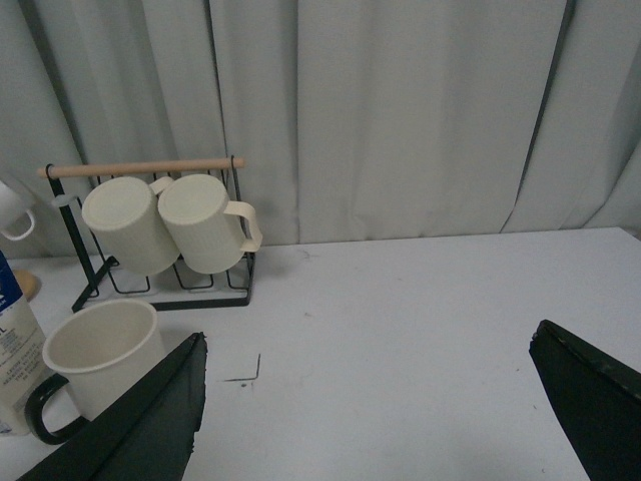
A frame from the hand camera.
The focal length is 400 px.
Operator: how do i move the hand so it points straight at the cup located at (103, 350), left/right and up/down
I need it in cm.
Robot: 22.2 cm left and 21.4 cm down
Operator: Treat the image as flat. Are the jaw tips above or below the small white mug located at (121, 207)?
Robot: below
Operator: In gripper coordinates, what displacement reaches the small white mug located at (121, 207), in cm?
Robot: 21.5 cm left, 10.2 cm down and 29.7 cm forward
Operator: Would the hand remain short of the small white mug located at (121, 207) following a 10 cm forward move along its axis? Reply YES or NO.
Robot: YES
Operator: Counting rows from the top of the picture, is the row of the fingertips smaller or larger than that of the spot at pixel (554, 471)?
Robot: smaller
